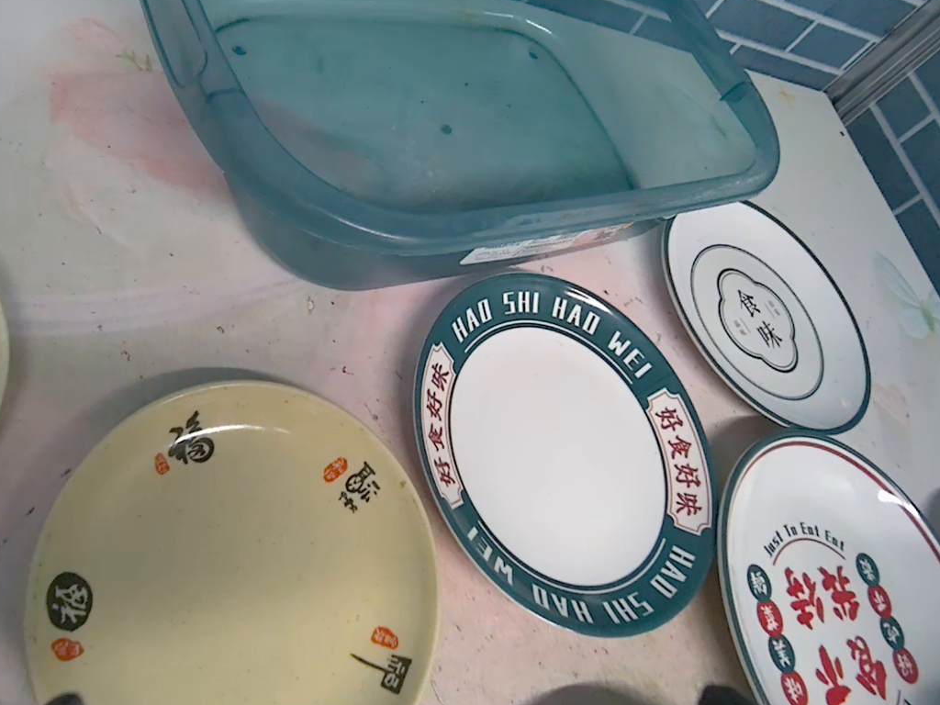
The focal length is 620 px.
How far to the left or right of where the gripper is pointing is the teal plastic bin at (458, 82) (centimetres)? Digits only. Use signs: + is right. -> 4.5
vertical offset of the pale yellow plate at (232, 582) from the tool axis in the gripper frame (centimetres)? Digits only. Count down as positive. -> 9.7
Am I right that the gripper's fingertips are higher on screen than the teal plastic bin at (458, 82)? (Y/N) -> N
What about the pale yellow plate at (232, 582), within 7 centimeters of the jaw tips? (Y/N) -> N
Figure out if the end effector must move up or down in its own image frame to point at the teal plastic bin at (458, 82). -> up
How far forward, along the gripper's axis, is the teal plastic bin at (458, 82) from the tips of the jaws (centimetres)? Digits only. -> 39.6
